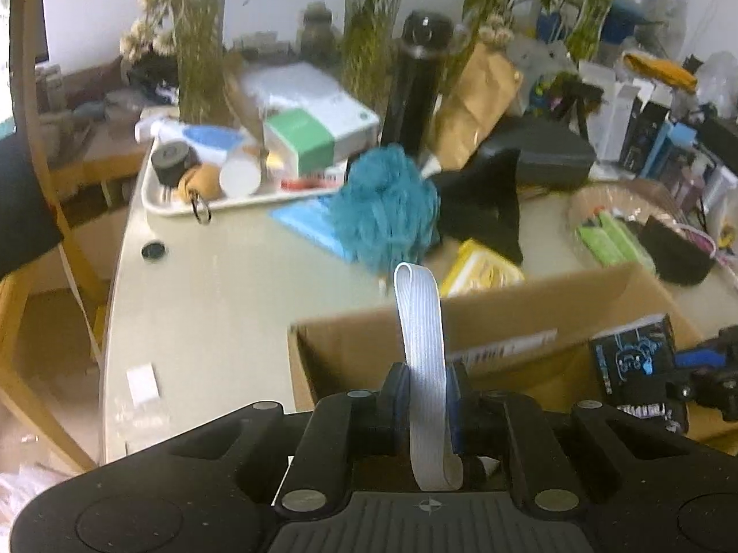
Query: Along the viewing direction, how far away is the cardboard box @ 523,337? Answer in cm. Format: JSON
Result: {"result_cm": 29.7}
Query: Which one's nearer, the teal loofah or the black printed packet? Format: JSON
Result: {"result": "black printed packet"}
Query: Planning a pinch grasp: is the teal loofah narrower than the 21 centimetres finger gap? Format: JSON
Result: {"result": true}
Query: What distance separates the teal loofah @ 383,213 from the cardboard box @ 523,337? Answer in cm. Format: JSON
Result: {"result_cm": 19.6}
